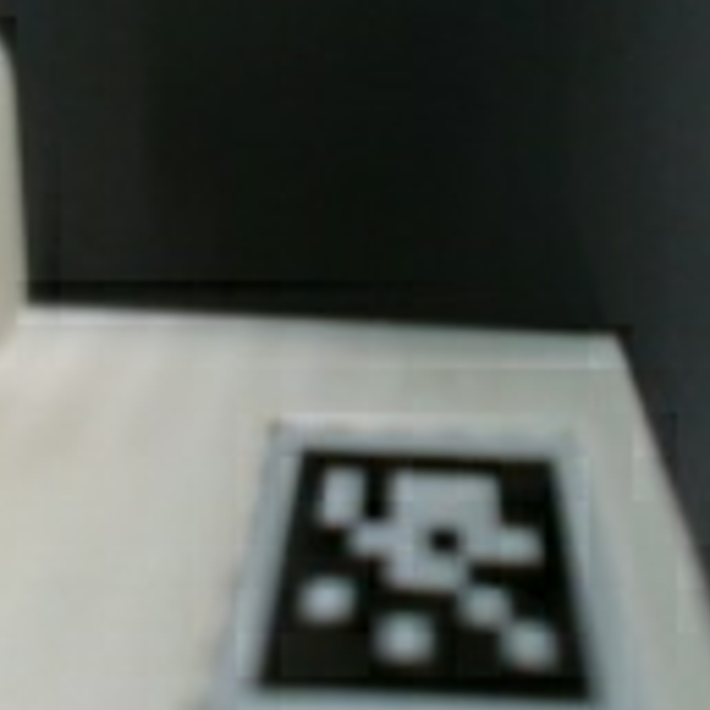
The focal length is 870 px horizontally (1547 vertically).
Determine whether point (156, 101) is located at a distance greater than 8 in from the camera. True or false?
false
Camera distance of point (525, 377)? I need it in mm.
76 mm
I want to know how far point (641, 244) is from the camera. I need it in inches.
3.1 in
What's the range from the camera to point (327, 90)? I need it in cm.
7.9 cm
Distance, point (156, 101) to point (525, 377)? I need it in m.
0.036 m
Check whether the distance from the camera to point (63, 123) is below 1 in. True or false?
false
